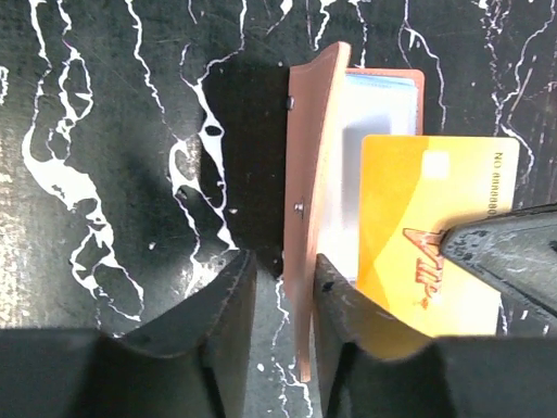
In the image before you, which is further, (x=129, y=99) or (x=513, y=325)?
(x=513, y=325)

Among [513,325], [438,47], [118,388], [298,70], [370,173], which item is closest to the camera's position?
[118,388]

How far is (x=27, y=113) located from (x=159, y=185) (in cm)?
5.6

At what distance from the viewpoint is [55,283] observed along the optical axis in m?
0.17

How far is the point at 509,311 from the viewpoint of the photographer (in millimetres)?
281

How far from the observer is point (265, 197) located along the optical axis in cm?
20.2

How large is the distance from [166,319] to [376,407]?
0.159ft

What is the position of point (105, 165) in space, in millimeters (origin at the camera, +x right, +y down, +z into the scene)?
(-70, -18, 174)

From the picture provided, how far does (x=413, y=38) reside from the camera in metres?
0.22

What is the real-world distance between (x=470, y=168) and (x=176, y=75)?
0.12 metres

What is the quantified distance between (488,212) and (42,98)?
6.75 inches

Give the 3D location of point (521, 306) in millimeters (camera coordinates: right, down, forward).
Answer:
(167, 67, 285)

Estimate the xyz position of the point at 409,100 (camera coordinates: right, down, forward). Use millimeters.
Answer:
(62, -51, 197)

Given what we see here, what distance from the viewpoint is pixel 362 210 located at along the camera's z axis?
0.532ft

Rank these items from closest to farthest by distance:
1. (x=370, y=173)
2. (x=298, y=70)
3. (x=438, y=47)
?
1. (x=370, y=173)
2. (x=298, y=70)
3. (x=438, y=47)

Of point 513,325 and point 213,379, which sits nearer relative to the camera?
point 213,379

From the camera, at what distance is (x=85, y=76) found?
0.542ft

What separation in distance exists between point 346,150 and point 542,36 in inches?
6.40

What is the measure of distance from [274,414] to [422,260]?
126 mm

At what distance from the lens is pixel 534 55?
249mm

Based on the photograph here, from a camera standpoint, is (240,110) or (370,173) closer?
(370,173)

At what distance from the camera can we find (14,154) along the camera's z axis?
161mm

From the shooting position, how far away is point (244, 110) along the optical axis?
0.19m
